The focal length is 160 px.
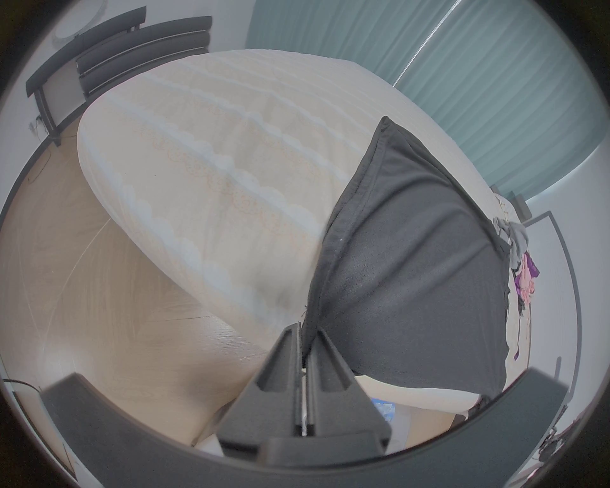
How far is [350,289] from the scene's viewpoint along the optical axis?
0.390ft

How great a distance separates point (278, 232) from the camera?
0.126 meters

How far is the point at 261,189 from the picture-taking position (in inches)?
5.25

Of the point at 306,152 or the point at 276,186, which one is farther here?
the point at 306,152

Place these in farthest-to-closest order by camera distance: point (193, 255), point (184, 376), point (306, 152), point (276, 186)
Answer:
point (184, 376), point (306, 152), point (276, 186), point (193, 255)

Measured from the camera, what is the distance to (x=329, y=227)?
0.454 feet

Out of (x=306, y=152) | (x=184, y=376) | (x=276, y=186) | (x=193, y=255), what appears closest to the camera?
(x=193, y=255)

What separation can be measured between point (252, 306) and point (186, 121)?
202 mm

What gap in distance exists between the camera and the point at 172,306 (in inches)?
15.86

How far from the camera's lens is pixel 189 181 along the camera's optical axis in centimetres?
11.4

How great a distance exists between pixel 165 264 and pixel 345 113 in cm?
33.9

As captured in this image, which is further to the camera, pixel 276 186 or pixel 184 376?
pixel 184 376

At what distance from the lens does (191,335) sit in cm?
39.4

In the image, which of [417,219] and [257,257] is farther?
[417,219]

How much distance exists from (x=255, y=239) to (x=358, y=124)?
0.892 feet

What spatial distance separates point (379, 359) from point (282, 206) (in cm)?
15.7

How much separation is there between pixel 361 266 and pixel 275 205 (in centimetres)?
8.5

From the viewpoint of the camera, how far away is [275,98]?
193 mm

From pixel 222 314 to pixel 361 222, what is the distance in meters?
0.138

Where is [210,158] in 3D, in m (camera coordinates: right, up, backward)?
(-0.085, 0.077, -0.126)

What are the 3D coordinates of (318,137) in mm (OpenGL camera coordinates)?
(16, 134, -186)

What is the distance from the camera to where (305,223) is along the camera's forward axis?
0.136m

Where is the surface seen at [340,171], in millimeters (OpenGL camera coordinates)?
(40, 82, -175)
